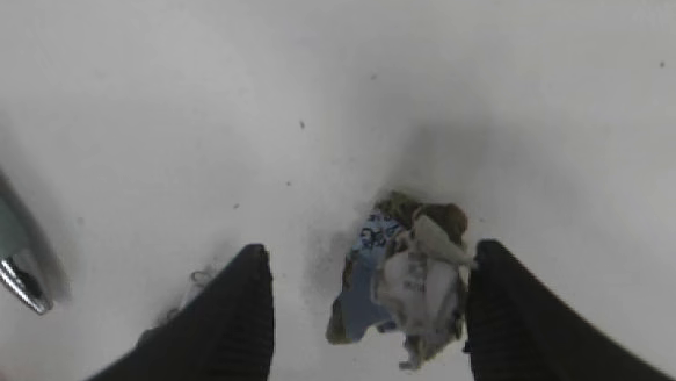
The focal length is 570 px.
> Is the grey pen at pixel (21, 277) on the gripper's line, within 2 in? Reply YES or NO.
NO
